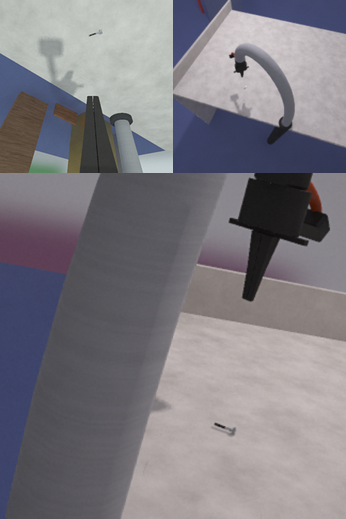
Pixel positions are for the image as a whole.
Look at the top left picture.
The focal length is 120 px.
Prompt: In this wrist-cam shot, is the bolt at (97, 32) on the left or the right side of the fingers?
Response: I'm going with right.

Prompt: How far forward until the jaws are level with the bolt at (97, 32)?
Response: 16.1 cm or so.

